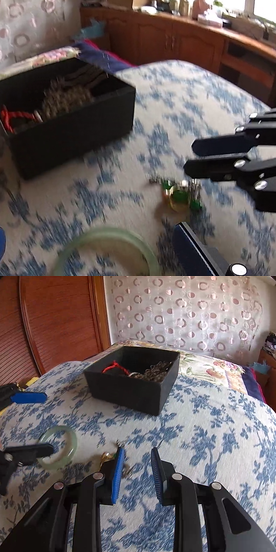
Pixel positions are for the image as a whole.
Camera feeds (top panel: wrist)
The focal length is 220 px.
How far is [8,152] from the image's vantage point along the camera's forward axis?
0.199 m

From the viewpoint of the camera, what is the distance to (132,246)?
14.2 centimetres

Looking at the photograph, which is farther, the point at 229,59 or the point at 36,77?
the point at 229,59

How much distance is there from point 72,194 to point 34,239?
1.99 inches

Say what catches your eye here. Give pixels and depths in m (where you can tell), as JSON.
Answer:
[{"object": "green bangle", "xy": [106, 275]}, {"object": "black box", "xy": [62, 117], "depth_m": 0.163}]

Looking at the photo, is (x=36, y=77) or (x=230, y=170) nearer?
(x=230, y=170)

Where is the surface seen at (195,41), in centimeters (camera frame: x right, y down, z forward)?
(39.8, -62.3, 126.8)

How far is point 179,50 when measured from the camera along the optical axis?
139.4 cm

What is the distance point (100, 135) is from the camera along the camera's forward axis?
20.5cm

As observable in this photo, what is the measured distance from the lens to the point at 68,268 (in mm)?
121

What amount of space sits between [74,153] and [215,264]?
0.157m

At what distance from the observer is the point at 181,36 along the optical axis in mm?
1327

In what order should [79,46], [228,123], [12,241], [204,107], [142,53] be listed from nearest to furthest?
[12,241] → [228,123] → [204,107] → [79,46] → [142,53]

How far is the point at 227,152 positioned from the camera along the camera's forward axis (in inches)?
7.06

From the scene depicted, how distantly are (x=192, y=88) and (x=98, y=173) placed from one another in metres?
0.232

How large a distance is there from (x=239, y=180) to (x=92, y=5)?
7.261 feet

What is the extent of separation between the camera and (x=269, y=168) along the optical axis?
123 millimetres

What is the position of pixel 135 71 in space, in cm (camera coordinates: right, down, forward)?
(0.0, -12.1, 37.7)
